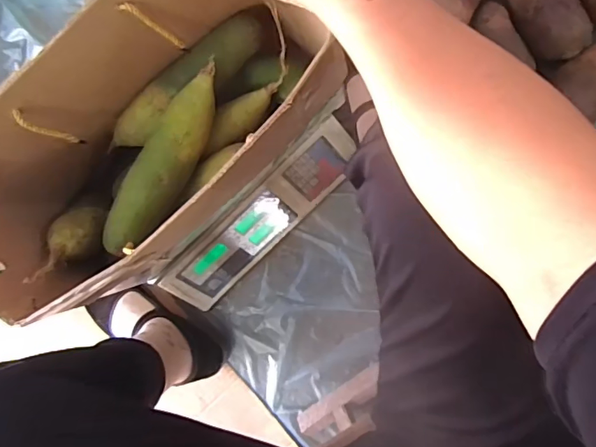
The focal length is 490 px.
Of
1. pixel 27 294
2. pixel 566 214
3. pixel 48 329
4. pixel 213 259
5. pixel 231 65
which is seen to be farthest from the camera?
pixel 48 329

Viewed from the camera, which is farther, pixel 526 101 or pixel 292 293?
pixel 292 293

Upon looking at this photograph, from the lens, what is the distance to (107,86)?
1.576ft

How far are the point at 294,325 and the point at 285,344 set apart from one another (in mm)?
30

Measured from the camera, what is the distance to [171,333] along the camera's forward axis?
66.0cm

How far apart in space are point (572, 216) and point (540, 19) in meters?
0.540

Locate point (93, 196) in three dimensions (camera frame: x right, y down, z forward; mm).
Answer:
(-246, -33, 590)

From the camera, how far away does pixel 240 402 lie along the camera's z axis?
76.9 cm

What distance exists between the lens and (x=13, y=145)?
0.446 m

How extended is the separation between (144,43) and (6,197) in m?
0.195

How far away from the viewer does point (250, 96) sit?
542mm

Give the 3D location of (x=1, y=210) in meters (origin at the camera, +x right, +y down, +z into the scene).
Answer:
(-0.276, -0.013, 0.458)

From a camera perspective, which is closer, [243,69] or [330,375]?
[243,69]

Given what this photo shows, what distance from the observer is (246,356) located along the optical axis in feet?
2.489

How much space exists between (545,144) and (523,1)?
1.795 feet

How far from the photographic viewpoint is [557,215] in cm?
19.1

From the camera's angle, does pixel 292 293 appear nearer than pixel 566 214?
No

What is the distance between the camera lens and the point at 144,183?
493 mm

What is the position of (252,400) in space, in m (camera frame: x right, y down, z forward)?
(-0.070, 0.270, 0.771)

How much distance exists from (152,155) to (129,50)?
0.342 feet

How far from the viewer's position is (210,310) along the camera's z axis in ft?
2.464

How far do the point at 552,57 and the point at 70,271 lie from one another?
63.0 centimetres

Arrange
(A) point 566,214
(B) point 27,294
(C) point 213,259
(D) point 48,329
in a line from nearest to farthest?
(A) point 566,214 → (B) point 27,294 → (C) point 213,259 → (D) point 48,329
